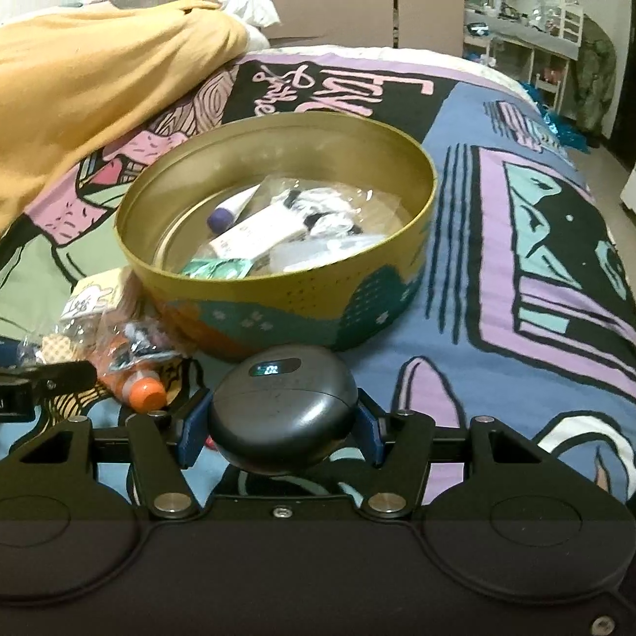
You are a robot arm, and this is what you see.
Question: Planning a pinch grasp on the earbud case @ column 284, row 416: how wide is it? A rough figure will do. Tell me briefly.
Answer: 51 mm

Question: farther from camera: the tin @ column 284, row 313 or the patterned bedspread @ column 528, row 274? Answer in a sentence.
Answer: The patterned bedspread is more distant.

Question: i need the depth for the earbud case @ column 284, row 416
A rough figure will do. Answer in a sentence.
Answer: I'd estimate 109 mm.

